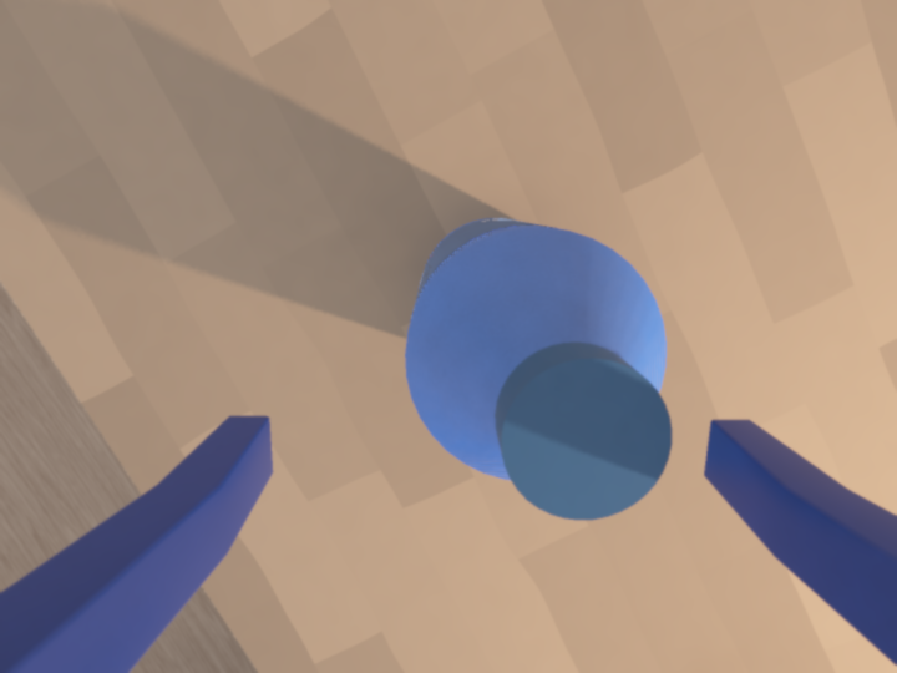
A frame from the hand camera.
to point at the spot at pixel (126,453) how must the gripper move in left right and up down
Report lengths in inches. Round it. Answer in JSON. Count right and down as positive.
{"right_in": -7, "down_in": 3}
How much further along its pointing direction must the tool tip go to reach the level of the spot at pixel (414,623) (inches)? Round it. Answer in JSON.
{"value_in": 7}
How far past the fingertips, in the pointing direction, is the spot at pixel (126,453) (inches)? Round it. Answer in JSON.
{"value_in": 7}
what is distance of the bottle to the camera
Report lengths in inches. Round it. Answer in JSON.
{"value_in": 4}
